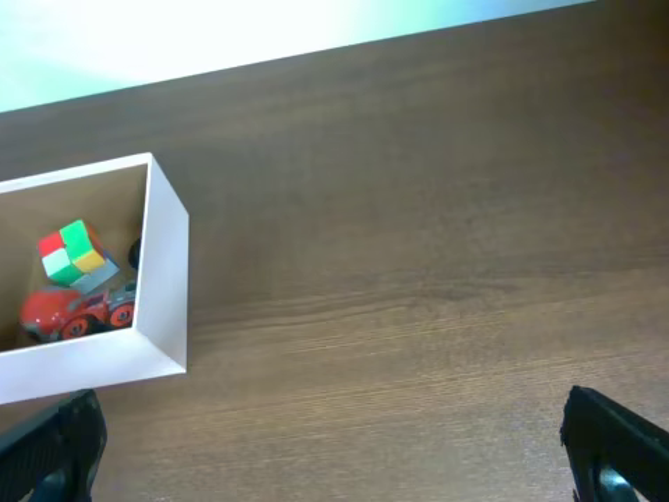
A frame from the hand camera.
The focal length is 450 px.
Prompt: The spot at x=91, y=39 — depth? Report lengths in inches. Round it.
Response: It's roughly 23in from the lens.

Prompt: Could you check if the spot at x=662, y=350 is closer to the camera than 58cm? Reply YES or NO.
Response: YES

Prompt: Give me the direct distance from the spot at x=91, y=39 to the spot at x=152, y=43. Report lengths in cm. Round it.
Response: 8cm or so.

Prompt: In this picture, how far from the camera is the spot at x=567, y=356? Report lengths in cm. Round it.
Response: Roughly 39cm from the viewpoint.

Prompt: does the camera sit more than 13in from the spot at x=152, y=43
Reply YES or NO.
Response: YES

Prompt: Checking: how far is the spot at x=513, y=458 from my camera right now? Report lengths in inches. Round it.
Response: The depth is 14in.

